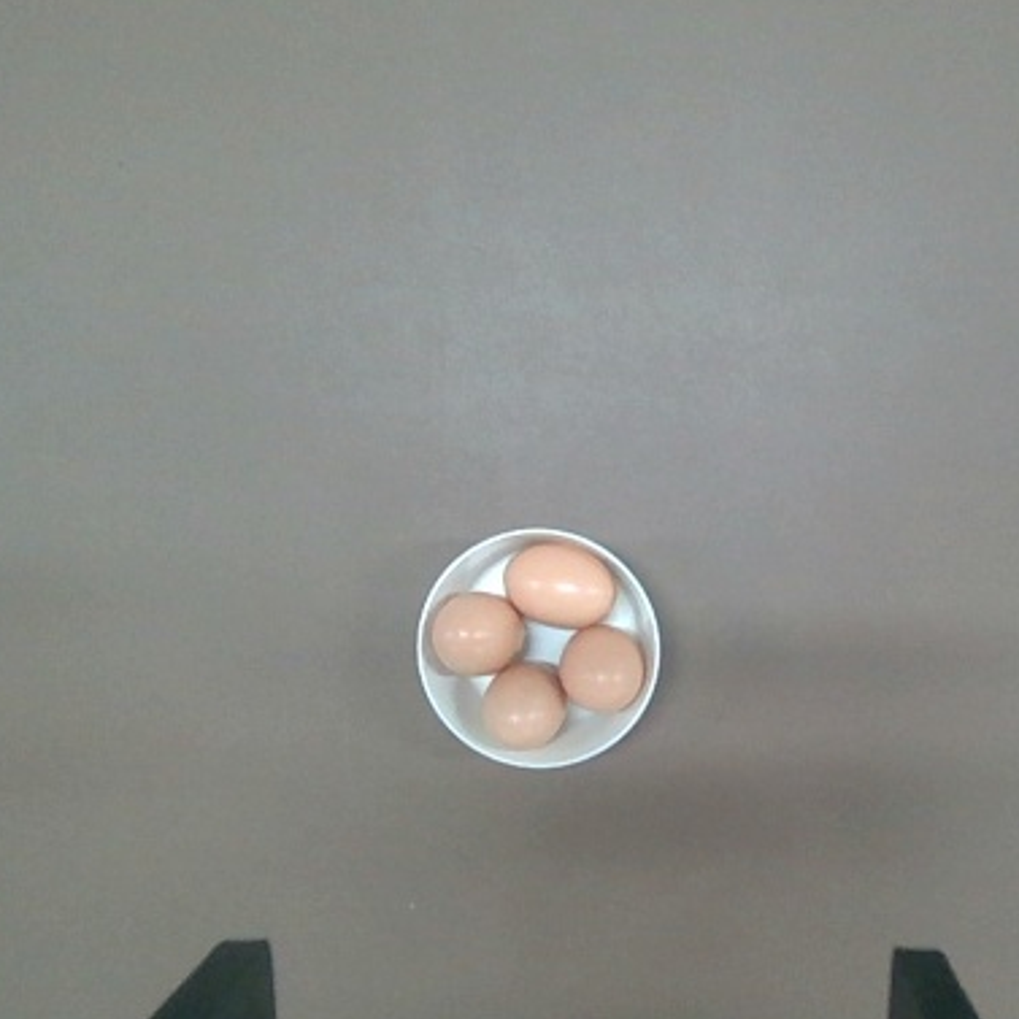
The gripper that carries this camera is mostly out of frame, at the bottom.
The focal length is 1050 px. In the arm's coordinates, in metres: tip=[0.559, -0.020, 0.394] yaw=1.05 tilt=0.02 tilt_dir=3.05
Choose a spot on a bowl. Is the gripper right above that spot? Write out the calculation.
Bowl: pixel (477, 574)
Where the gripper would land: (639, 644)
Gap right in the picture: about -0.083 m
Gap up in the picture: about 0.034 m
Picture right, in the arm's axes = (cos(yaw), sin(yaw)) = (cos(1.05), sin(1.05)) = (0.498, 0.867)
Picture up, in the arm's axes = (-sin(yaw), cos(yaw)) = (-0.867, 0.498)
Move = gap right * picture right + gap up * picture up = -0.083 * (0.498, 0.867) + 0.034 * (-0.867, 0.498) = (-0.071, -0.055) m
New position = tip + move = (0.559, -0.020) + (-0.071, -0.055) = (0.488, -0.075) m
Length of the move = sqrt((-0.071)^2 + (-0.055)^2) = 0.090 m
Lined up (within 0.02 m)? 0.090 >= 0.02, so no
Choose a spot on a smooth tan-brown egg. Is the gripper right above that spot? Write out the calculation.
Smooth tan-brown egg: pixel (604, 668)
Where the gripper would land: (639, 644)
Gap right in the picture: about -0.016 m
Gap up in the picture: about -0.010 m
Picture right, in the arm's axes = (cos(yaw), sin(yaw)) = (cos(1.05), sin(1.05)) = (0.498, 0.867)
Picture up, in the arm's axes = (-sin(yaw), cos(yaw)) = (-0.867, 0.498)
Move = gap right * picture right + gap up * picture up = -0.016 * (0.498, 0.867) + (-0.010) * (-0.867, 0.498) = (0.001, -0.019) m
New position = tip + move = (0.559, -0.020) + (0.001, -0.019) = (0.560, -0.039) m
Length of the move = sqrt(0.001^2 + (-0.019)^2) = 0.019 m
Lined up (within 0.02 m)? 0.019 < 0.02, so yes
